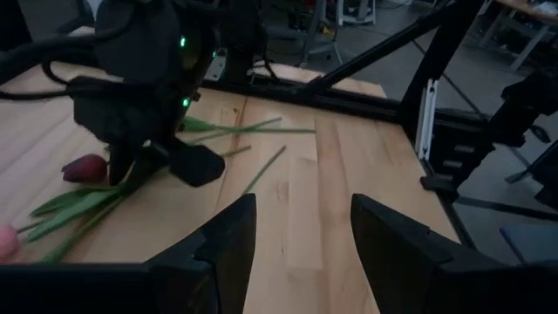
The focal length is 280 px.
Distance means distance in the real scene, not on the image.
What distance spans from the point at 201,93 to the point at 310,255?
0.373 meters

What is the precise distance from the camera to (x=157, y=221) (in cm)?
32.3

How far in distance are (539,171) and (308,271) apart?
2.438 metres

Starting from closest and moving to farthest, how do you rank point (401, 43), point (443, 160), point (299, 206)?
1. point (299, 206)
2. point (401, 43)
3. point (443, 160)

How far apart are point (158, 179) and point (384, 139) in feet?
1.325

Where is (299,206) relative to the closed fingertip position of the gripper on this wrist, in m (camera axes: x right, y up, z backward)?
(0.015, -0.043, -0.269)

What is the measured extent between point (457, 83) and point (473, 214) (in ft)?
7.067

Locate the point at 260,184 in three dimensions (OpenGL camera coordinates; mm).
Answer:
(-29, -35, -394)

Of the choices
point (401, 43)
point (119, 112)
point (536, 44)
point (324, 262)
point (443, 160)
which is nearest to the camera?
point (119, 112)

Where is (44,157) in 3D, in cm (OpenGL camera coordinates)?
(-30.5, 0.3, -36.1)

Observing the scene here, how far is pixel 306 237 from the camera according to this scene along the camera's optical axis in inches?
13.51

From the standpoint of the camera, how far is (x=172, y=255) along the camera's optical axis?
61 millimetres

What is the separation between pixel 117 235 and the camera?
301mm

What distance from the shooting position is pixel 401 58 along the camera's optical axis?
3363 mm

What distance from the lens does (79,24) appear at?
250.4cm

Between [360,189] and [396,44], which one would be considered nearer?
[360,189]

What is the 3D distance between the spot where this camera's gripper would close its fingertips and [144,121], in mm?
203

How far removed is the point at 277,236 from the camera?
336 mm

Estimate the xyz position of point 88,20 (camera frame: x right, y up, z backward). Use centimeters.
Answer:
(-175.8, 127.1, -255.2)

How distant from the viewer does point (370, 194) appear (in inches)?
16.51

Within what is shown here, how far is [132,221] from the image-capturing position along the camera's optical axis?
31.6 centimetres

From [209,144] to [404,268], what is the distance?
0.399 metres

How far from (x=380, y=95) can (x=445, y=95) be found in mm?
2750

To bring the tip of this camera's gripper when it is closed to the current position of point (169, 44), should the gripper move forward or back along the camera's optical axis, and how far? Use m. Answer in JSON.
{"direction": "forward", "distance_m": 0.095}

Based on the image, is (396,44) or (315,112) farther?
(315,112)

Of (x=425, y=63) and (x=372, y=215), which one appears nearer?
(x=372, y=215)

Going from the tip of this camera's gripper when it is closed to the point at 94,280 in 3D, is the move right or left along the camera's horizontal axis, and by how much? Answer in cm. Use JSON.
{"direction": "left", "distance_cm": 3.4}
